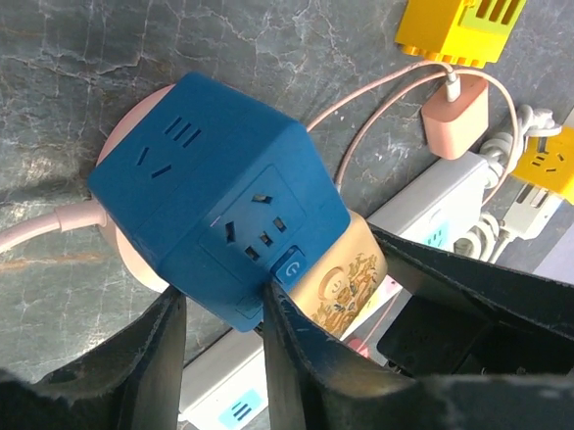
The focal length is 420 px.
Q1. From the camera's point of view, does the plug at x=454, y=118 need to move closer or farther to get to the blue cube socket?
A1. closer

Q2. Answer right or left: where is the plug relative to the blue cube socket in the photo?
A2. right

Q3. With respect to the image's vertical axis, is the plug displaced down or up from the blue cube socket?
A3. up

Q4. Is the 5.8 inches opening of the gripper too small for the blue cube socket?
A4. no

